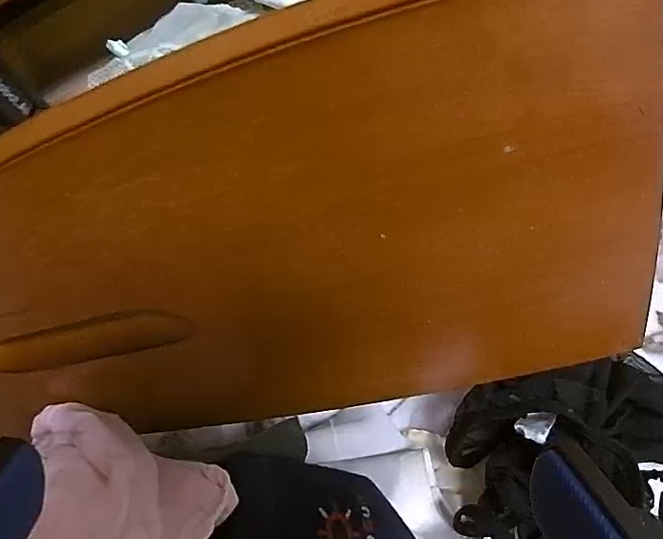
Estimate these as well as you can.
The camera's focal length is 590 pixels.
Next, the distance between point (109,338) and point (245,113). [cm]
10.0 cm.

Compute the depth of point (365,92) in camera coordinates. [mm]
115 mm.

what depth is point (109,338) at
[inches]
7.1 in.

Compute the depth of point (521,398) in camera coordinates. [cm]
26.1 cm.

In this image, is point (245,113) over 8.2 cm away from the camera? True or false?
True.

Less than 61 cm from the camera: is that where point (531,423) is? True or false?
True.

